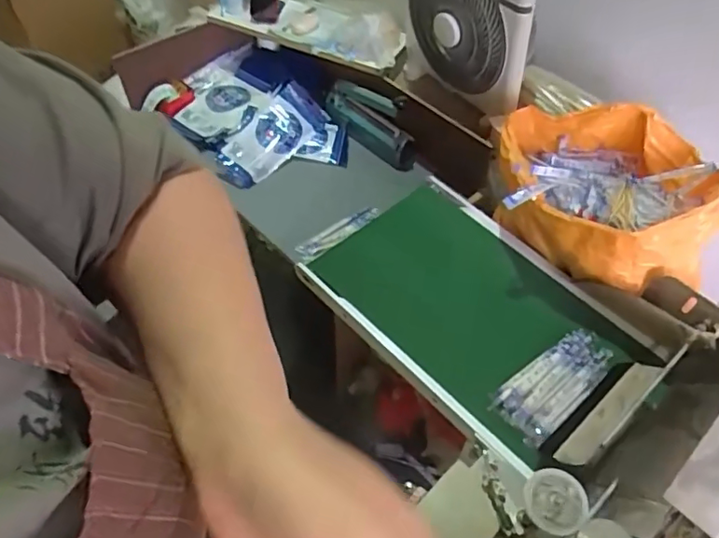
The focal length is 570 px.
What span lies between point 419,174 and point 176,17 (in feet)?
4.265

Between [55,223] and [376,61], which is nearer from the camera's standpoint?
[55,223]

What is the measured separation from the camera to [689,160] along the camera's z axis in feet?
4.076

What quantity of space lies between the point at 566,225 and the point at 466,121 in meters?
0.493

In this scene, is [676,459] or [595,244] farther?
[595,244]

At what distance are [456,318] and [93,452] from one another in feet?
3.510

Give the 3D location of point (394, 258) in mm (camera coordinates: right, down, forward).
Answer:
(85, -24, 1345)

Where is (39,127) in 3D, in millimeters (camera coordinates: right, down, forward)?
(-137, -61, 254)

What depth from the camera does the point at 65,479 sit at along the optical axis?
19.7 centimetres

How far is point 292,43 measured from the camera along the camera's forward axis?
1.606 meters

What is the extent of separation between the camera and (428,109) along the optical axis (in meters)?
1.479

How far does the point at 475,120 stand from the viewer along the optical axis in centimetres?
145.9

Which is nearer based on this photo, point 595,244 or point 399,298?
point 595,244

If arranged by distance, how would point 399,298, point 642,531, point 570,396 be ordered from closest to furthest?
point 642,531 < point 570,396 < point 399,298

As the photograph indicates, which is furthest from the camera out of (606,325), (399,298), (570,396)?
(399,298)

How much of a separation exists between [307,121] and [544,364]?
925 mm

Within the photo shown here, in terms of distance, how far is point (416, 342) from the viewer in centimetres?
120.3

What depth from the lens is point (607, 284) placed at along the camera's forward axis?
44.36 inches

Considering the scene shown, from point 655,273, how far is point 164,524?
3.512 feet

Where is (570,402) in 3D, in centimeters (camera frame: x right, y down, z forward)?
(38.6, 24.4, 101.9)

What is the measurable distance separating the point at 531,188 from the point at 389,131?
556 mm

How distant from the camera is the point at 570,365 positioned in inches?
41.99

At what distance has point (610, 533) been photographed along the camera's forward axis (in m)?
0.789
